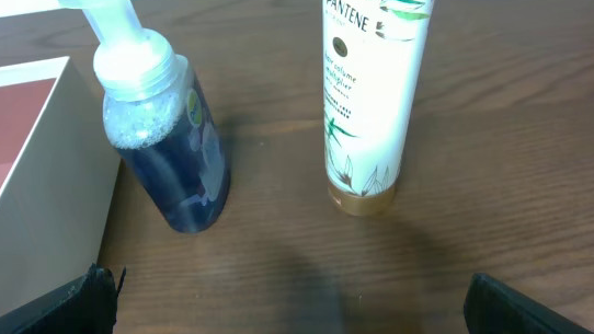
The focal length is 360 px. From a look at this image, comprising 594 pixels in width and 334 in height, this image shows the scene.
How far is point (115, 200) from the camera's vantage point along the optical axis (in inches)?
11.06

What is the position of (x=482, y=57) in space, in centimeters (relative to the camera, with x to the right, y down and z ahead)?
(18.5, -10.9, 35.6)

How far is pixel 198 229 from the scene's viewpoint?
0.252 metres

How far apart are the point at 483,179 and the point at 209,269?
0.674ft

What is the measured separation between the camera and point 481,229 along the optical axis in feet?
0.772

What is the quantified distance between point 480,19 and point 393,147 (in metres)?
0.296

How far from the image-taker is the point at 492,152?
277 millimetres

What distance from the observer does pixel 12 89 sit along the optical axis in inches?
9.07

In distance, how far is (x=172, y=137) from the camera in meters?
0.196

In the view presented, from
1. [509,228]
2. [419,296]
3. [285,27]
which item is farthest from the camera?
[285,27]

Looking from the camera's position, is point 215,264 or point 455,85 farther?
point 455,85

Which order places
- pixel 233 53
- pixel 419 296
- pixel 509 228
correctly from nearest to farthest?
1. pixel 419 296
2. pixel 509 228
3. pixel 233 53

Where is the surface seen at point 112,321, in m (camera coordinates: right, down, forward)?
(-0.050, 0.042, 0.093)

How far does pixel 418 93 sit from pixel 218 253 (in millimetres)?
226

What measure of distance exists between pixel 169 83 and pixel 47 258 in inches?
4.68

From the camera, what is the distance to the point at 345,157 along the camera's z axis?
20.8 centimetres

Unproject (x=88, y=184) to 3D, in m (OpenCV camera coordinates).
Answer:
(-0.148, 0.012, 0.247)

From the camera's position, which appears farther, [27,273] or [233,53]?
[233,53]

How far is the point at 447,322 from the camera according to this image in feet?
0.657

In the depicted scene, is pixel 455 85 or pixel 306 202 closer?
pixel 306 202

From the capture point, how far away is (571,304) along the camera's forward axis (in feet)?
0.656

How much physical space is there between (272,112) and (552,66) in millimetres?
267

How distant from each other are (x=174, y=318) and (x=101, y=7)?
6.93 inches
